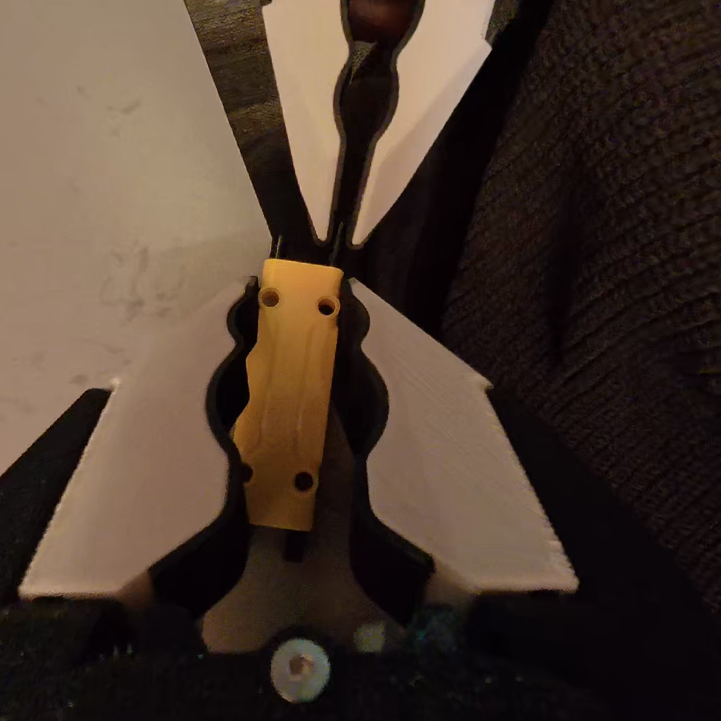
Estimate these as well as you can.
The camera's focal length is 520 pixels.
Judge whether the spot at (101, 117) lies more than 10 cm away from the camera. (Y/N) Y.
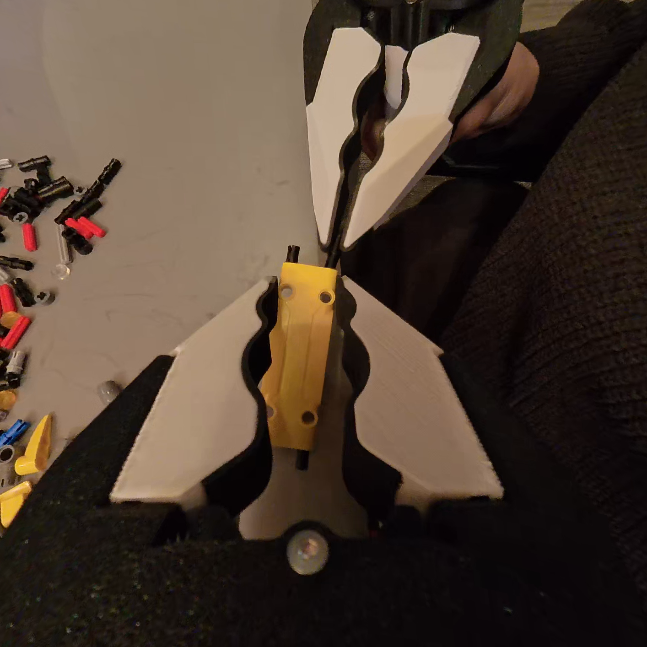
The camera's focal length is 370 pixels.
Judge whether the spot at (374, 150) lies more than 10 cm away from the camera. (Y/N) Y.
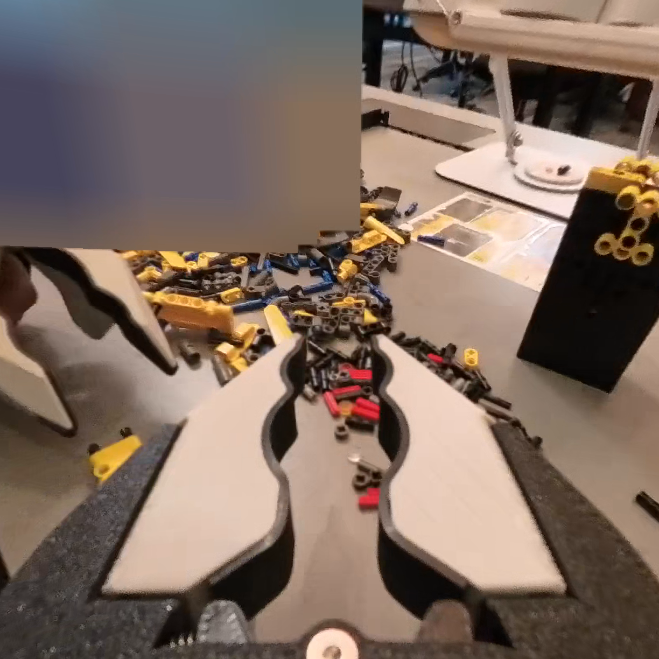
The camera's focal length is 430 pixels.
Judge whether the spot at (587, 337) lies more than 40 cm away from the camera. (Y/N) N.
